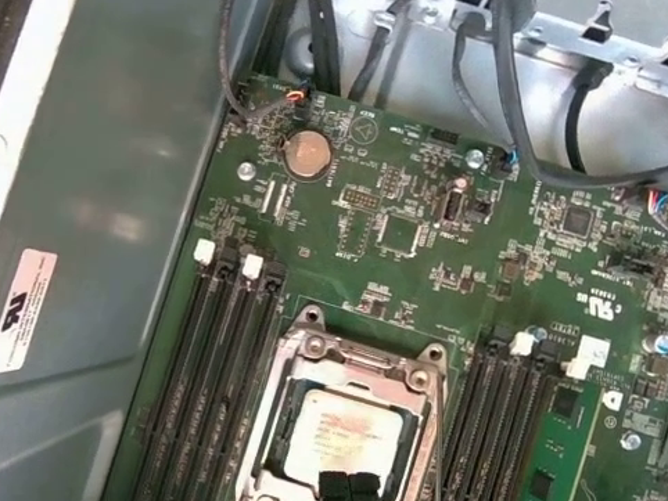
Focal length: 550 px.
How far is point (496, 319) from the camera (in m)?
0.240
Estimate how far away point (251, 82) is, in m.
0.243
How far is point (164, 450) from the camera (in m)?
0.235
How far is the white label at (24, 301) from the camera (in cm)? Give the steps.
Physical size: about 3.0 cm
Opposite edges: (1, 372), (42, 250)
Size in pixels = sqrt((42 - 1)^2 + (372 - 250)^2) = 129 px
Depth = focal length * physical size / size in pixels = 550 * 3.0 / 129 = 12.8 cm
